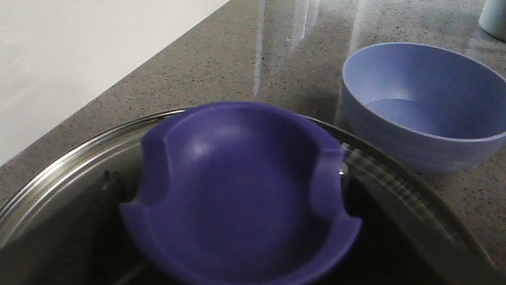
Q1. I need to center on the blue bowl at 426,103. Shift left or right?
A1. right

Q2. Project the fingertip-to-blue bowl at 426,103 vector onto the approach axis: how long is it? Use centimeters.
A2. 29.8

